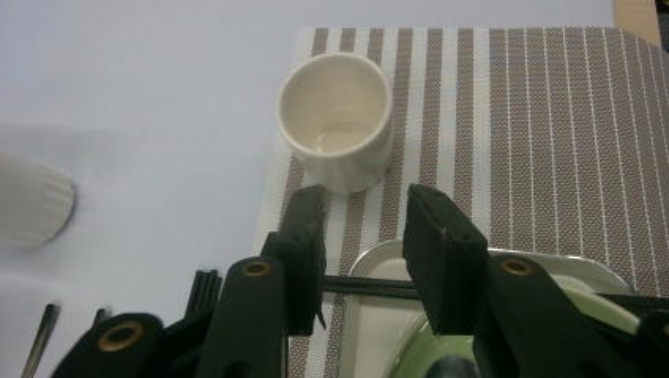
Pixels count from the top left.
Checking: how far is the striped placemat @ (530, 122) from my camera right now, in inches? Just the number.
9.0
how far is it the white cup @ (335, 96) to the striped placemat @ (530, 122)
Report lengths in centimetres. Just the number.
13.2
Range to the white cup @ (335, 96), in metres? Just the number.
0.223
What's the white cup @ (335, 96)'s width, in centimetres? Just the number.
6.1
